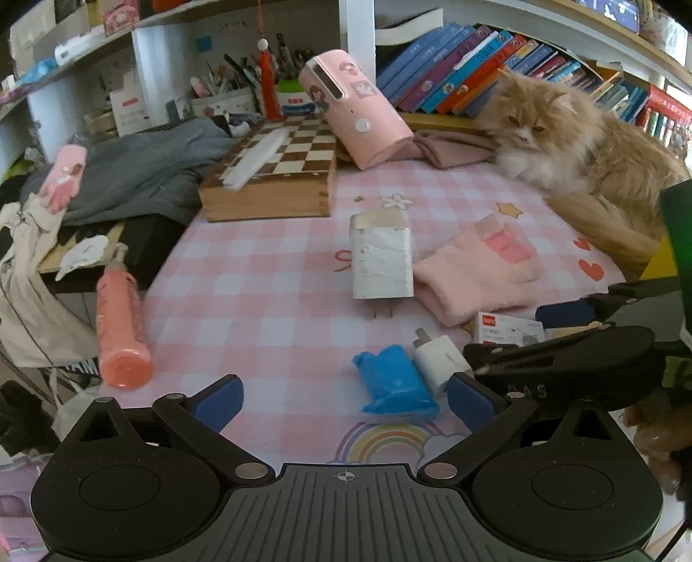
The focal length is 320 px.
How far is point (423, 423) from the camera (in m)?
0.184
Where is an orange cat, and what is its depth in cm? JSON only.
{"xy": [575, 147], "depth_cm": 33.8}
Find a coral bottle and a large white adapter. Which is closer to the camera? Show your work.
Coral bottle: pixel (119, 324), depth ≈ 19.3 cm
Large white adapter: pixel (381, 262), depth ≈ 22.6 cm
Compare the depths: 19.3 < 22.6
Answer: coral bottle
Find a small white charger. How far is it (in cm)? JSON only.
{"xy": [441, 357], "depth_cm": 18.7}
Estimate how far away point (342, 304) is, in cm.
25.4
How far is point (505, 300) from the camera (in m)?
0.237
